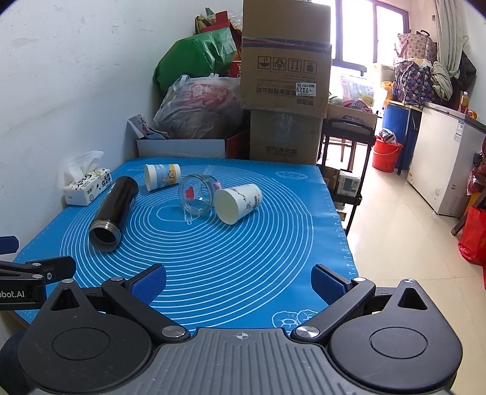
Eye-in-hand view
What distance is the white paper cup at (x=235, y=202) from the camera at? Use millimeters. From the lens, the white paper cup at (x=235, y=202) is about 403 mm away.
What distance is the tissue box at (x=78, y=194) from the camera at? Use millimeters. From the lens, the tissue box at (x=78, y=194) is about 474 mm away.
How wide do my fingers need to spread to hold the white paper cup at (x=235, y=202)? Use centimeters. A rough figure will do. In reality, the white paper cup at (x=235, y=202) is 6 cm wide.
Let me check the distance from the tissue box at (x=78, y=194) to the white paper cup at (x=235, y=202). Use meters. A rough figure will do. Straight-line distance, the tissue box at (x=78, y=194) to the white paper cup at (x=235, y=202): 0.42 m.
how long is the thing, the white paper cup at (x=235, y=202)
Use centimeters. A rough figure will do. Based on the photo, the length of the white paper cup at (x=235, y=202) is estimated at 10 cm.
